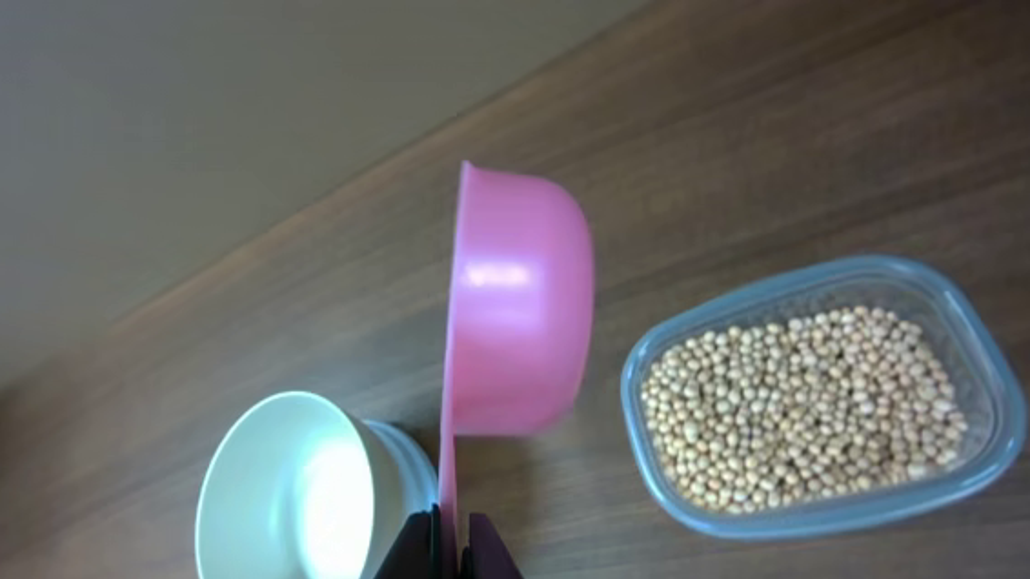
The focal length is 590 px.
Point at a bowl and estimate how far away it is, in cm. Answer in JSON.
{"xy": [876, 281], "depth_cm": 28.3}
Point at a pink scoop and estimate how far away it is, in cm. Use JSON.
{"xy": [523, 257], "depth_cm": 10.0}
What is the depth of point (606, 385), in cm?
40.7
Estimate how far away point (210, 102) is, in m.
0.497
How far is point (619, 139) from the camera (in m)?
0.457
